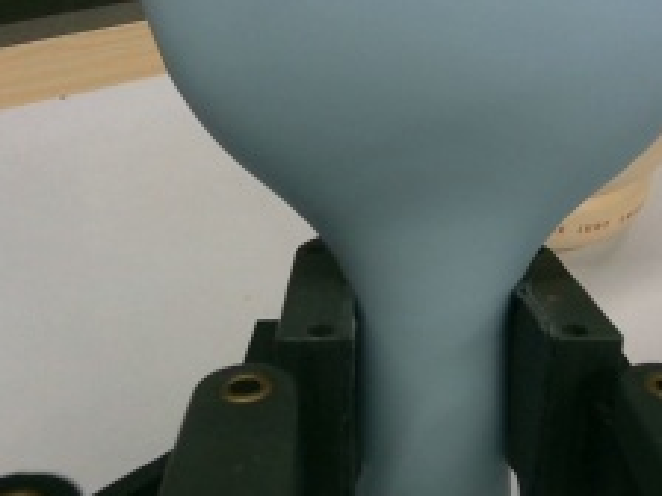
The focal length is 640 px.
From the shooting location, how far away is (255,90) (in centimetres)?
7.5

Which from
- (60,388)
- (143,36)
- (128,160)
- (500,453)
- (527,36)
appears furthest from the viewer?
(143,36)

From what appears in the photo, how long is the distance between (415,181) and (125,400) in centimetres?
18.0

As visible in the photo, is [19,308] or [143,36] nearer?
[19,308]

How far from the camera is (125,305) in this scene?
0.254m

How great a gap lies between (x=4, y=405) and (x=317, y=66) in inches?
7.95

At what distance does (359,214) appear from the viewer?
8.2 cm

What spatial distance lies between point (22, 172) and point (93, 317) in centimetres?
9.7

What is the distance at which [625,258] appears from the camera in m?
0.276

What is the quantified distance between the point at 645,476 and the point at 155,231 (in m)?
0.245

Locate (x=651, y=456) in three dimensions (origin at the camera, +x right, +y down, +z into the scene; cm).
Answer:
(3.1, 2.0, 6.0)

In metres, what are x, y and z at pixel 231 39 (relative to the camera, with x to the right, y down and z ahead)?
(-0.011, -0.024, 0.073)

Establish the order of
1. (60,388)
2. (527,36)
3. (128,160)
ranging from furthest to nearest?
(128,160)
(60,388)
(527,36)

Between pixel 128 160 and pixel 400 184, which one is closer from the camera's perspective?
pixel 400 184

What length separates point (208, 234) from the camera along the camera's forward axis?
0.280 meters

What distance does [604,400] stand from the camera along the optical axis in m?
0.074

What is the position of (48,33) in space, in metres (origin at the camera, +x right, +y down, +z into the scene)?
(-0.688, -0.525, 1.599)

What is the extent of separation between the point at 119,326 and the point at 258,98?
192 millimetres

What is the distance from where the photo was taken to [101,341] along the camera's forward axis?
0.243 m

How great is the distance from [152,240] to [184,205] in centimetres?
2.4

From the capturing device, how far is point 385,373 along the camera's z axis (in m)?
0.088

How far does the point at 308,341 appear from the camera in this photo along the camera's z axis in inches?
3.02

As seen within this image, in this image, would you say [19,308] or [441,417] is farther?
[19,308]
